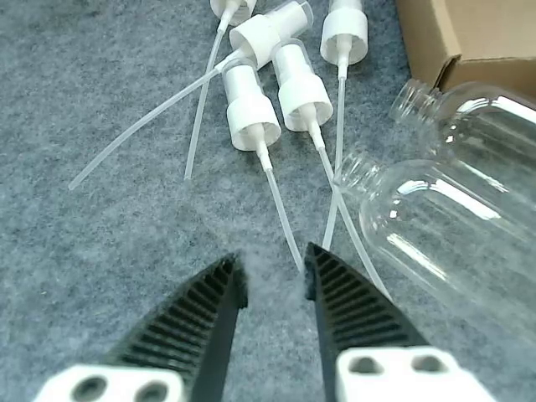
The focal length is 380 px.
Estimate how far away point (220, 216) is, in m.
0.169
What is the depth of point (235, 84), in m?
0.176
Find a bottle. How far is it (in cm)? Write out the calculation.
Pixel: (444, 234)
Opposite edges: (416, 281), (482, 196)
Size in pixels = √((482 - 416)² + (281 - 196)²) = 108 px
True size ≈ 4.6 cm
Depth = focal length · true size / size in pixels = 380 · 4.6 / 108 = 16.2 cm
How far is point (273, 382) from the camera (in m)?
0.145
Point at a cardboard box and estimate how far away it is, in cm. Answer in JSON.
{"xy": [450, 49], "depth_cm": 14.1}
